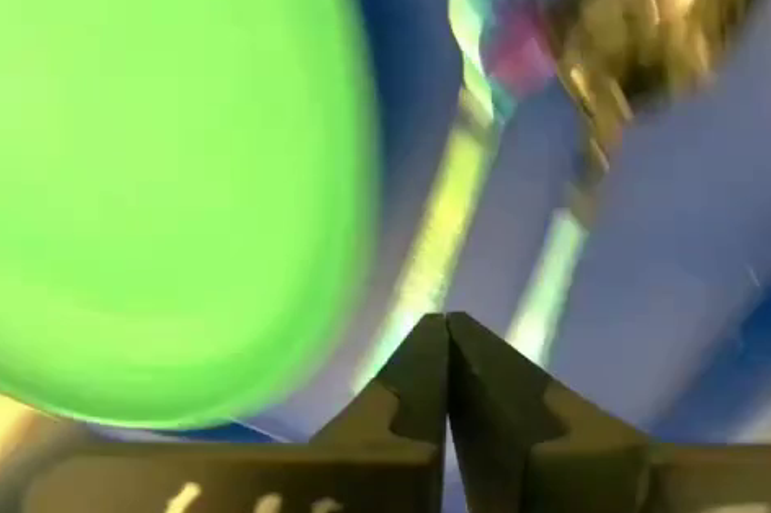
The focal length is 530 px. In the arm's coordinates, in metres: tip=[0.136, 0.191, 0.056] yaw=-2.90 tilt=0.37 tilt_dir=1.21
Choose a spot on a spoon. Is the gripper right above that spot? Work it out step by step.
Spoon: pixel (632, 28)
Spot straight below the gripper: (470, 185)
Error right in the picture ≈ 0.033 m
Error up in the picture ≈ 0.046 m
Picture right, in the arm's axes = (cos(yaw), sin(yaw)) = (cos(-2.90), sin(-2.90)) = (-0.971, -0.239)
Picture up, in the arm's axes = (-sin(yaw), cos(yaw)) = (0.239, -0.971)
Move = error right × picture right + error up × picture up = 0.033 × (-0.971, -0.239) + 0.046 × (0.239, -0.971) = (-0.021, -0.053) m
New position = tip + move = (0.136, 0.191) + (-0.021, -0.053) = (0.115, 0.138) m
Length of the move = √((-0.021)² + (-0.053)²) = 0.057 m
Lined up (within 0.02 m)? 0.057 ≥ 0.02, so no
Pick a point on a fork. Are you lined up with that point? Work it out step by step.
Fork: pixel (435, 240)
Spot straight below the gripper: (470, 185)
Error right in the picture ≈ -0.009 m
Error up in the picture ≈ -0.021 m
Picture right, in the arm's axes = (cos(yaw), sin(yaw)) = (cos(-2.90), sin(-2.90)) = (-0.971, -0.239)
Picture up, in the arm's axes = (-sin(yaw), cos(yaw)) = (0.239, -0.971)
Move = error right × picture right + error up × picture up = -0.009 × (-0.971, -0.239) + (-0.021) × (0.239, -0.971) = (0.004, 0.023) m
New position = tip + move = (0.136, 0.191) + (0.004, 0.023) = (0.140, 0.214) m
Length of the move = √(0.004² + 0.023²) = 0.023 m
Lined up (within 0.02 m)? 0.023 ≥ 0.02, so no
